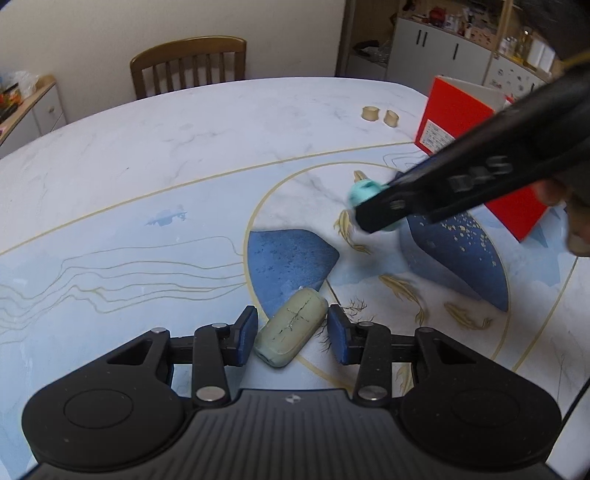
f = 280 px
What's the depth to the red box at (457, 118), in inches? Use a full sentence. From the viewpoint of this photo, the red box at (457, 118) is 10.8 in away.
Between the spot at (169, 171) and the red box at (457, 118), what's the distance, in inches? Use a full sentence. The direct distance between the spot at (169, 171) and the red box at (457, 118) works out to 13.7 in.
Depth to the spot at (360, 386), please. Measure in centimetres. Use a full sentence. The depth of the spot at (360, 386) is 6.4 cm.
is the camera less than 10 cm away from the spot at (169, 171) no
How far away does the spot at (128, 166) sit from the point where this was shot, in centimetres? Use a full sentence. The range from the camera to the spot at (128, 166) is 27.3 cm.
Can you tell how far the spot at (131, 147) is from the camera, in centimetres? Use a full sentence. From the lens, the spot at (131, 147) is about 30.0 cm away.
